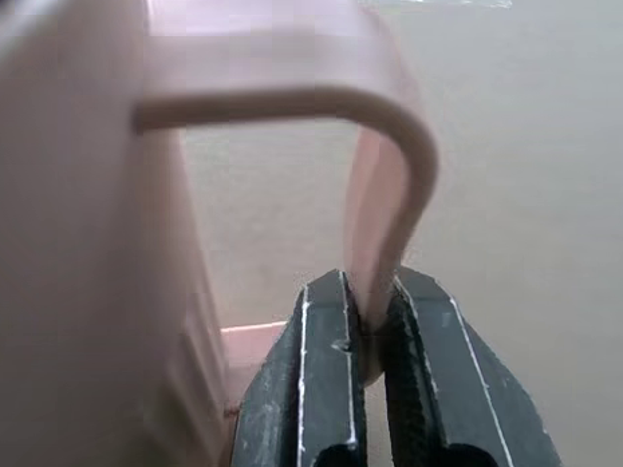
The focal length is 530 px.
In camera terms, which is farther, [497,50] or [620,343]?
[497,50]

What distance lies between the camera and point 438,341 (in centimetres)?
6.9

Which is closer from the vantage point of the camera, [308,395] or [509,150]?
[308,395]

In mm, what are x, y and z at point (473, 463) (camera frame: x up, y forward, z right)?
(-26, 60, 18)

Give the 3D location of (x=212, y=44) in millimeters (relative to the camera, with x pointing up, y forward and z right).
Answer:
(22, 61, -11)

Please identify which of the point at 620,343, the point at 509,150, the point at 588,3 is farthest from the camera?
the point at 588,3

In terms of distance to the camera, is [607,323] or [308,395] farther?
[607,323]

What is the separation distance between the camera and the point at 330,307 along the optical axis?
7.5 cm

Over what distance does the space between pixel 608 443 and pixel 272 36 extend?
99 millimetres

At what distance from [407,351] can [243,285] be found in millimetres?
63

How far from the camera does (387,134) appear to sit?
0.197 feet

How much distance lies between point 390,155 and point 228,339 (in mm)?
59

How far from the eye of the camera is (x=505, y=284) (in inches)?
4.99

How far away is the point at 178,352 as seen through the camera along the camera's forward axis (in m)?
0.082

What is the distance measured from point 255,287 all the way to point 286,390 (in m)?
0.061

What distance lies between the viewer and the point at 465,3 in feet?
0.683

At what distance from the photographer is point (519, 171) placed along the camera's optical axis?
0.491 ft

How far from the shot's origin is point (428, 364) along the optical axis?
0.066 meters

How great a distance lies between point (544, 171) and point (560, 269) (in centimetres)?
3.4

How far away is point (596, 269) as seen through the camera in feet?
0.422

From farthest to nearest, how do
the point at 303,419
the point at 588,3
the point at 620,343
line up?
1. the point at 588,3
2. the point at 620,343
3. the point at 303,419

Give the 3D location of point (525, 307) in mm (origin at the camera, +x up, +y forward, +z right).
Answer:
(-17, 123, 50)

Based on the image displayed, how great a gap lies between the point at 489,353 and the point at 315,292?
0.025 metres
